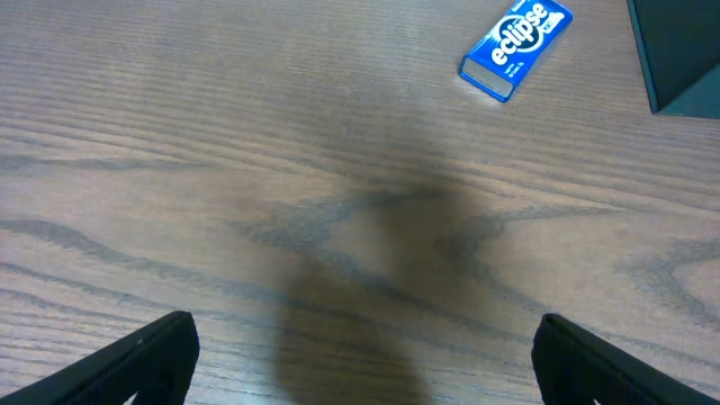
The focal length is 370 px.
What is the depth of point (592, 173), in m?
0.22
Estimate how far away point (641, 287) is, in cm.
19.7
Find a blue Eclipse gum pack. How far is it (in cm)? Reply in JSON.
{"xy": [496, 65], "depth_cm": 22.6}
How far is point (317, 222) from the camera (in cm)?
21.1
